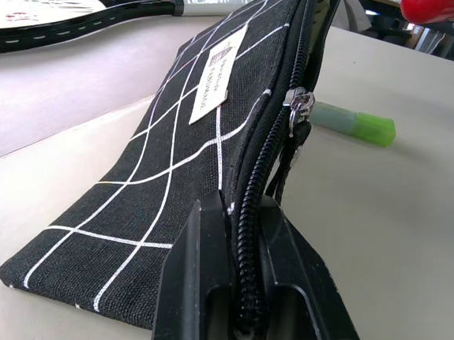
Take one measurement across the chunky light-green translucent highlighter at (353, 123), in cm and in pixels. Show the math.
Real size: about 2.0 cm
Edge pixels: (350, 136), (356, 112)
Size in pixels = sqrt((356 - 350)^2 + (136 - 112)^2) = 25 px
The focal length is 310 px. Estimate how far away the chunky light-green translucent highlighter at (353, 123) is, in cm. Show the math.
Distance from the camera = focal length * real size / size in pixels = 310 * 2.0 / 25 = 24.8 cm
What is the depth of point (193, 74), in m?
0.179
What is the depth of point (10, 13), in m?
0.288
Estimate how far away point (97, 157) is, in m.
0.182
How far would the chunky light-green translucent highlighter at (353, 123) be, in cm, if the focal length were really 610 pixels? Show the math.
Distance from the camera = focal length * real size / size in pixels = 610 * 2.0 / 25 = 48.8 cm
